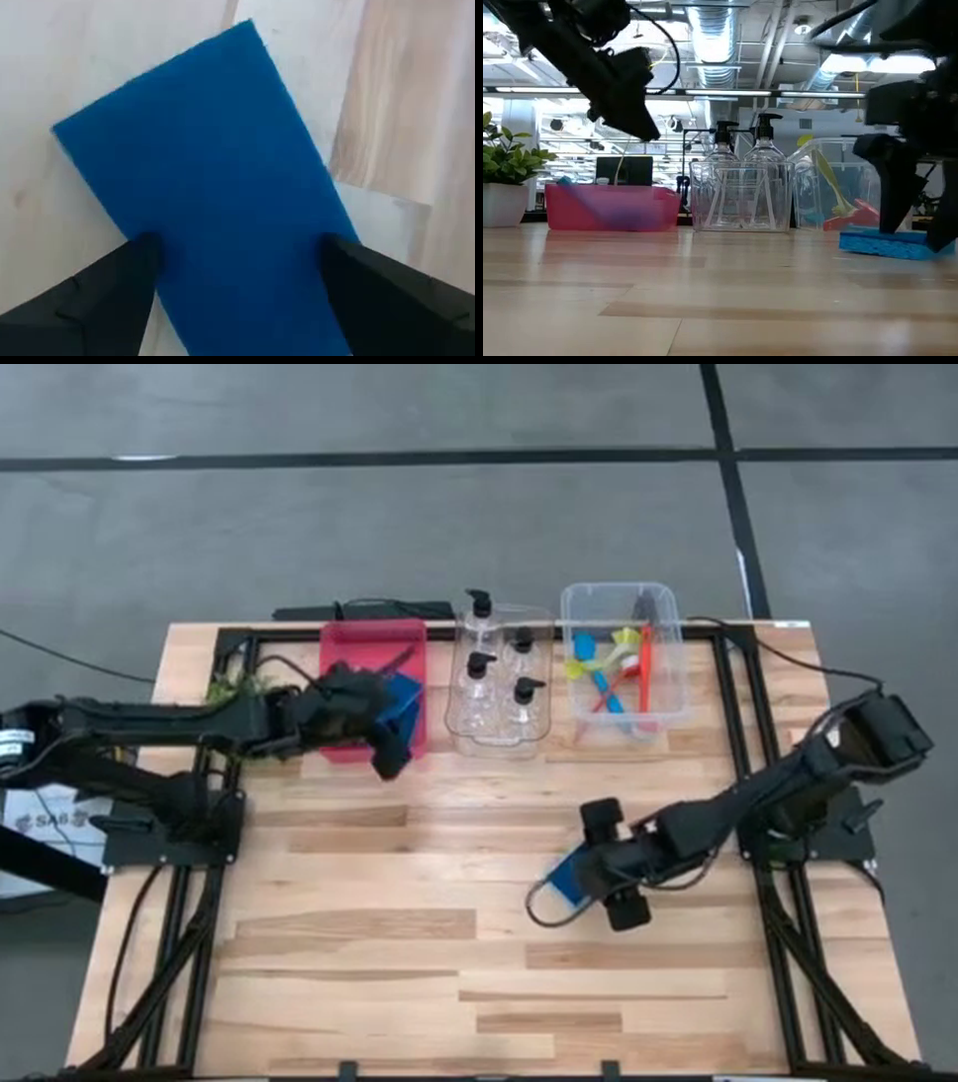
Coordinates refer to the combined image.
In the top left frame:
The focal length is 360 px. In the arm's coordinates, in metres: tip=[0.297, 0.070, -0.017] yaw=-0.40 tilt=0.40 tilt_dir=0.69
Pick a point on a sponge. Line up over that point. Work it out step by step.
Sponge: at (215, 206)
Spot straight below the gripper: (238, 245)
Error right in the image ≈ -0.010 m
Error up in the image ≈ 0.012 m
Image right, in the arm's axes = (cos(yaw), sin(yaw)) = (cos(-0.40), sin(-0.40)) = (0.921, -0.389)
Image up, in the arm's axes = (-sin(yaw), cos(yaw)) = (0.389, 0.921)
Move = error right * image right + error up * image up = -0.010 * (0.921, -0.389) + 0.012 * (0.389, 0.921) = (-0.005, 0.015) m
Goal = tip + move = (0.297, 0.070) + (-0.005, 0.015) = (0.292, 0.085) m
Distance to move = sqrt((-0.005)^2 + 0.015^2) = 0.016 m
Lined up before moving (within 0.02 m)? 0.016 < 0.02, so yes
